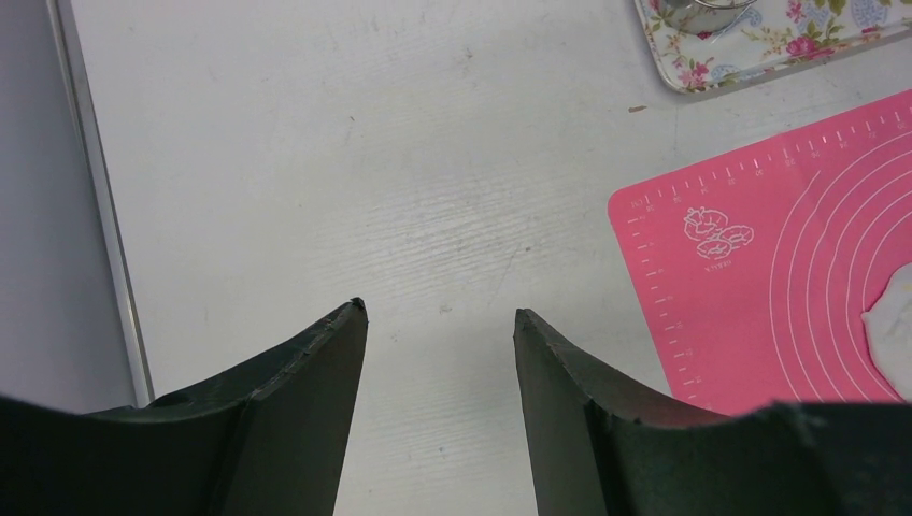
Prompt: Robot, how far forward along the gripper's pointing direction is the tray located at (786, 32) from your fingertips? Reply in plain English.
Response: The axial distance from the jaws to the tray located at (786, 32) is 24.1 cm.

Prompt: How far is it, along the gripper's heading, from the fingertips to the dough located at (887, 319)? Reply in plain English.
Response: Along the gripper's pointing direction, the dough located at (887, 319) lies ahead of the fingertips by 8.3 cm.

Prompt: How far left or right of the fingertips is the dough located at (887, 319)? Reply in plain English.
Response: The left/right displacement of the dough located at (887, 319) relative to the tool tip is 28.7 cm to the right.

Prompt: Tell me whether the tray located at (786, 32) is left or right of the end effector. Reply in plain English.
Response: Relative to the end effector, the tray located at (786, 32) falls on the right.

